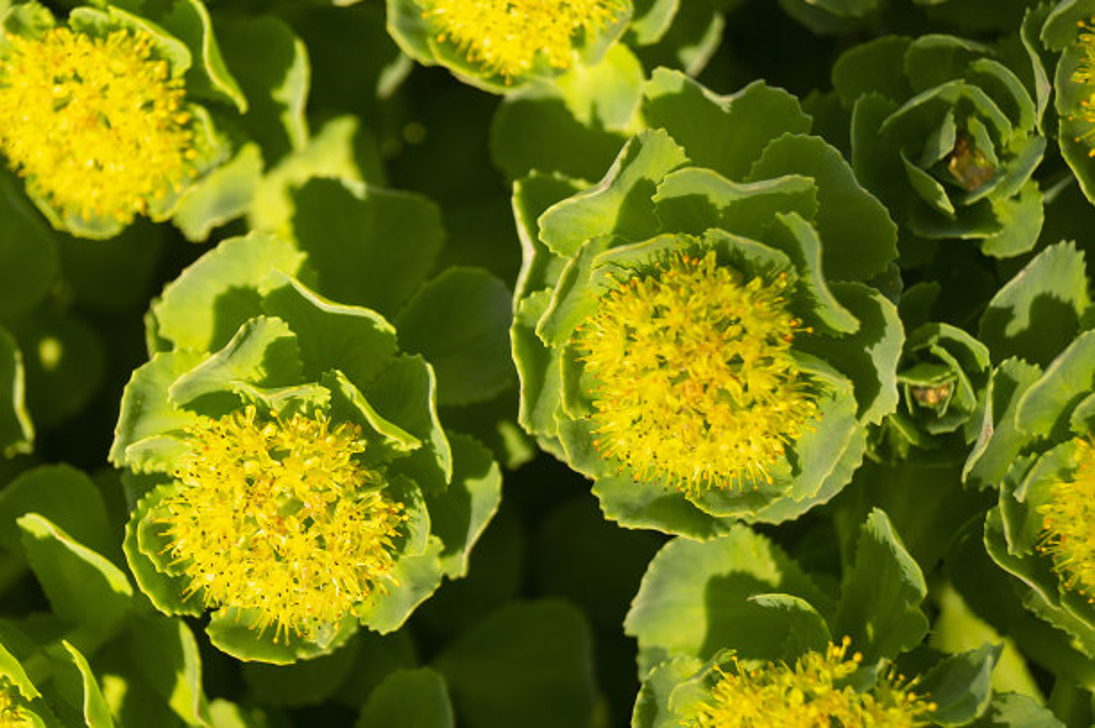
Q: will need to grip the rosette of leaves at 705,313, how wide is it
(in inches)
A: 2.4 inches
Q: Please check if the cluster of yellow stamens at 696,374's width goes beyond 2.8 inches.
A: No
